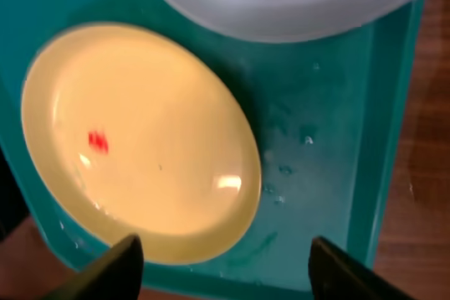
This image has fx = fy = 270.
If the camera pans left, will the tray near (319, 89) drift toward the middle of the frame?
no
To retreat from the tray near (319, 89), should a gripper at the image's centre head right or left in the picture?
left
